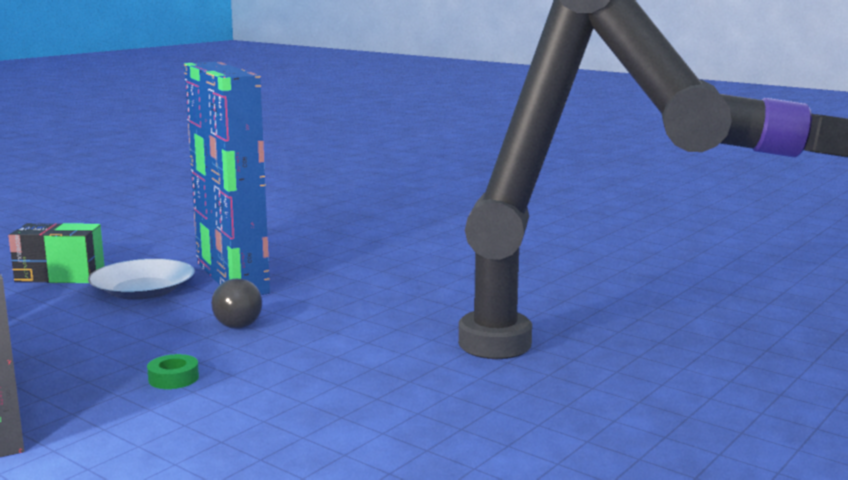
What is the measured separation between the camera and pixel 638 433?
1030 mm

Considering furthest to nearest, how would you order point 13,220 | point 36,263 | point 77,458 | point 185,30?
point 185,30 > point 13,220 > point 36,263 > point 77,458

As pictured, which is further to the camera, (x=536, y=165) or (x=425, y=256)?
(x=425, y=256)

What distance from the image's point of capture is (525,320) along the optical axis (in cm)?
124.6

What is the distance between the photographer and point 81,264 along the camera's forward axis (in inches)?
58.24

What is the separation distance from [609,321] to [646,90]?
0.367 m

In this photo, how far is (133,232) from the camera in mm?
1755

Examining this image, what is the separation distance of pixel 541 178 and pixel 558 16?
1082 mm

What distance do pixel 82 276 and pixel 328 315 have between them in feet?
1.330

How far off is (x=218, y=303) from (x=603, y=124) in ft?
5.921

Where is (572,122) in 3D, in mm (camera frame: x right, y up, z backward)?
(434, 344, -2883)

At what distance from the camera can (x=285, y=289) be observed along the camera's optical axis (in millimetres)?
1463

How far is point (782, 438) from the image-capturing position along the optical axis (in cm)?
102.0

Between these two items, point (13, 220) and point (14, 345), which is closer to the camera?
point (14, 345)

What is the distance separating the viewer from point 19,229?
4.905ft

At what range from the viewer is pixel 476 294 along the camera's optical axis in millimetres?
1226

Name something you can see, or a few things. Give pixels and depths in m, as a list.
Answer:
- box [56, 252]: 1.475 m

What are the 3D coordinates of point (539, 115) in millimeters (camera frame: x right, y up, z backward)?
(133, 144, -1137)
